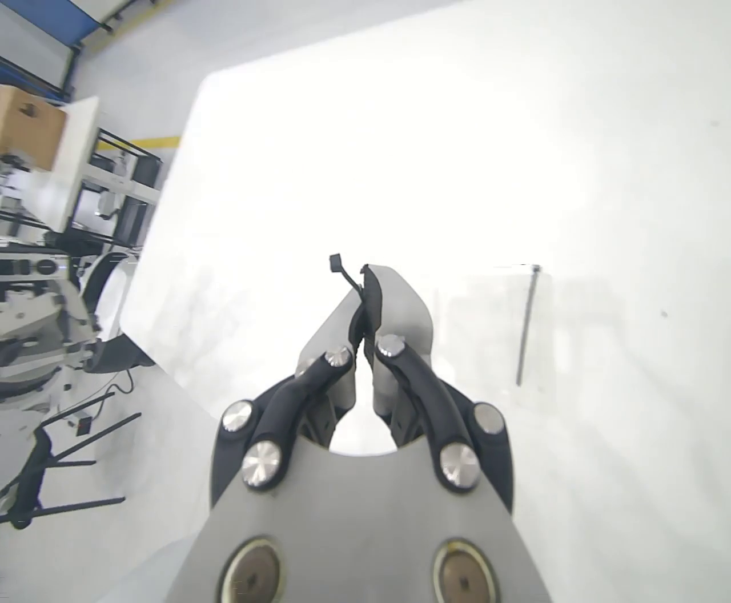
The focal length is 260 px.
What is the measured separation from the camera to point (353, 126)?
13.25 inches

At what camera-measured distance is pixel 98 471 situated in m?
1.672

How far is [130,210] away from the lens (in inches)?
74.87

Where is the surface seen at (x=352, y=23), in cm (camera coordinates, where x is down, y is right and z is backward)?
(-132.7, -16.3, -130.5)

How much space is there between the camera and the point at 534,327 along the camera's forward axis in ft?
0.696

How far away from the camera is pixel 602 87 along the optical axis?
210 millimetres

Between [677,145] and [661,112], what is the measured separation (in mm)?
30

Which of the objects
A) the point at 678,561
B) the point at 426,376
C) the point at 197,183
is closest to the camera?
the point at 426,376

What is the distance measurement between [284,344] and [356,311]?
0.271 m

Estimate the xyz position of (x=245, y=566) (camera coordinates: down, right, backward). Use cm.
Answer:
(4.9, -2.4, -4.4)

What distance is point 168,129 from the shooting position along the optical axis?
2.017 metres

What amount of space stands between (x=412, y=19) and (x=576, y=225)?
32.4cm

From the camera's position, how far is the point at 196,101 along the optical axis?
21.67 inches

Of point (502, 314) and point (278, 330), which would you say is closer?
point (502, 314)

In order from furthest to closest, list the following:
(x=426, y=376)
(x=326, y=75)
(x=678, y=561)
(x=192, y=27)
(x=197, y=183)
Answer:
1. (x=192, y=27)
2. (x=197, y=183)
3. (x=326, y=75)
4. (x=678, y=561)
5. (x=426, y=376)

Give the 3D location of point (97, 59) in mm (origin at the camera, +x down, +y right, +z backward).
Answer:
(-2679, -3452, -3007)

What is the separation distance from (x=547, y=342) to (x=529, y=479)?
10.5cm

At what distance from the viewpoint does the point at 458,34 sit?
0.926ft

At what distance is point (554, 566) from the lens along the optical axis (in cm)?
18.1

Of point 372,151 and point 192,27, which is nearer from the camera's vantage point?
point 372,151

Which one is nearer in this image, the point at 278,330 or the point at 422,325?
the point at 422,325

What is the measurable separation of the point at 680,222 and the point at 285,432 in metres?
0.273

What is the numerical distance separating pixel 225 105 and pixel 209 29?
2379mm
